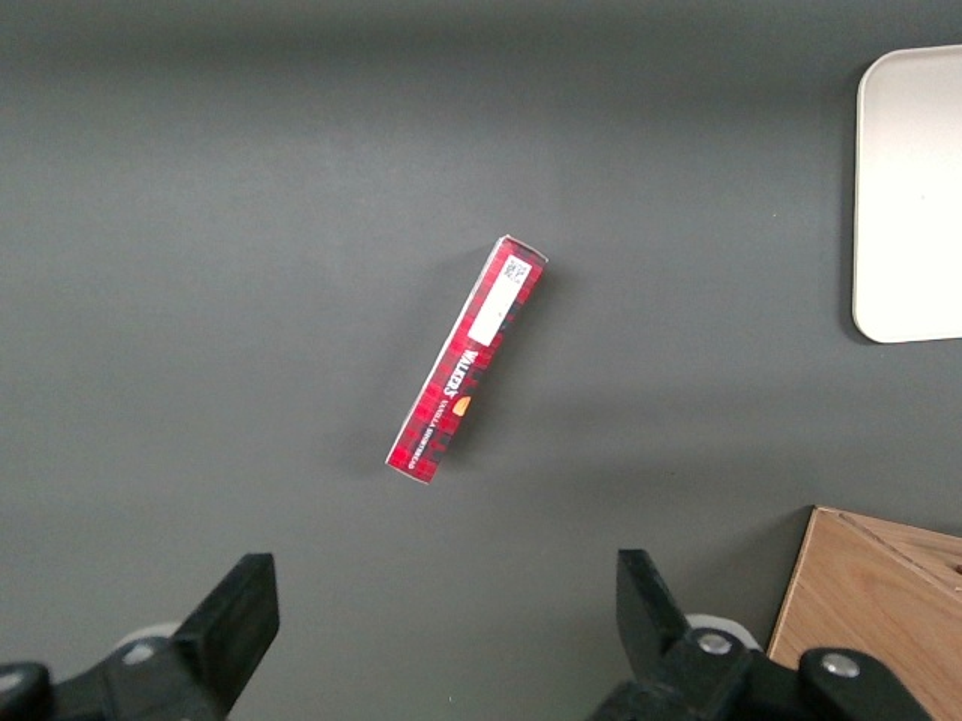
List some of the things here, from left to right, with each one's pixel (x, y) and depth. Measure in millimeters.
- red plaid box: [513, 269], 467 mm
- white plastic tray: [908, 250], 557 mm

